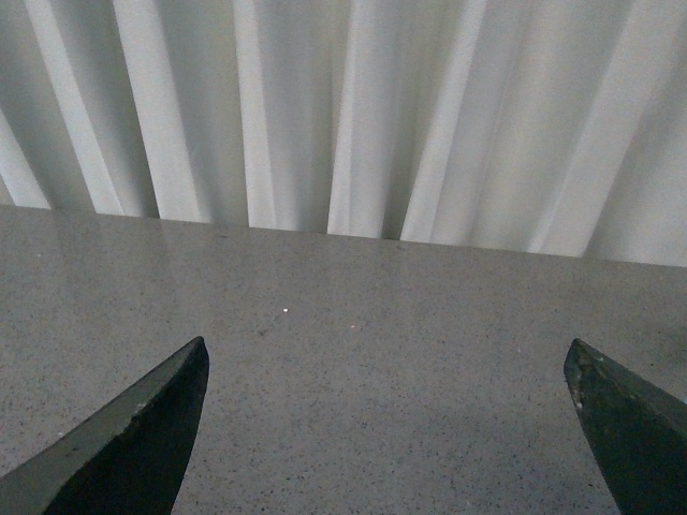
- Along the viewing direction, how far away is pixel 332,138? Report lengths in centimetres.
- 63.1 cm
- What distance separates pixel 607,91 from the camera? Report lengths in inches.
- 20.3 in
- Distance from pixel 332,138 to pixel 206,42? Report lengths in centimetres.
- 20.9 cm
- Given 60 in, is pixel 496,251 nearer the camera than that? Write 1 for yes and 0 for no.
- 1
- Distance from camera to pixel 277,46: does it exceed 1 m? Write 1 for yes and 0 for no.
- 0
